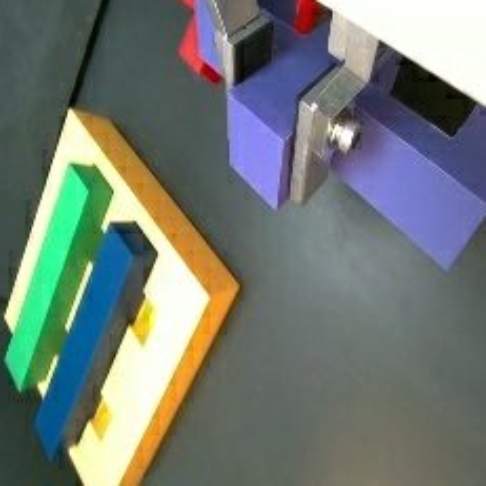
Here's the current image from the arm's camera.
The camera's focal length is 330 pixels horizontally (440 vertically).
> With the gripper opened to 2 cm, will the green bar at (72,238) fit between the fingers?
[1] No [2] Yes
1
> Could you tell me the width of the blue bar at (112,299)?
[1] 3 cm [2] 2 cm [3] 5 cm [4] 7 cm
3
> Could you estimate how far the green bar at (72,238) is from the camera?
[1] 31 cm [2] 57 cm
1
